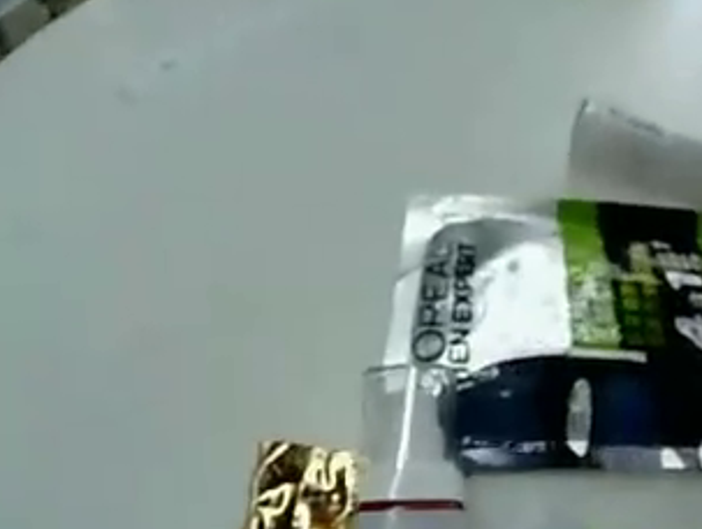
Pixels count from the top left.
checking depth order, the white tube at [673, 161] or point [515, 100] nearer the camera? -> The white tube at [673, 161], by the look of it.
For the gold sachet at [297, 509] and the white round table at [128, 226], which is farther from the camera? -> The white round table sits farther back.
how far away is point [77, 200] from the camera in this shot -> It's roughly 26.9 centimetres from the lens.
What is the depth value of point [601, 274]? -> Looks like 17.2 centimetres.
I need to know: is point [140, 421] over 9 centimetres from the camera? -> yes
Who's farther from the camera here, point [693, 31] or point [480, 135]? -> My answer is point [693, 31].
